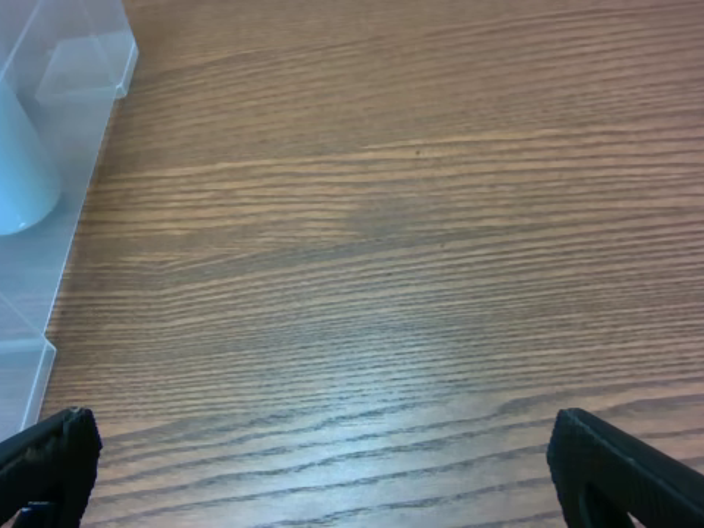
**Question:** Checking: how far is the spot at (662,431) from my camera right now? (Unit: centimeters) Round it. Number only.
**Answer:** 20

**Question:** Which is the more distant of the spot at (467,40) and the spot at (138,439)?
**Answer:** spot at (467,40)

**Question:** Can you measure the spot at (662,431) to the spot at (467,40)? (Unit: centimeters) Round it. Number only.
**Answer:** 29

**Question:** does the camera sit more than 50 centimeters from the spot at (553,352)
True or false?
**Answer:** false

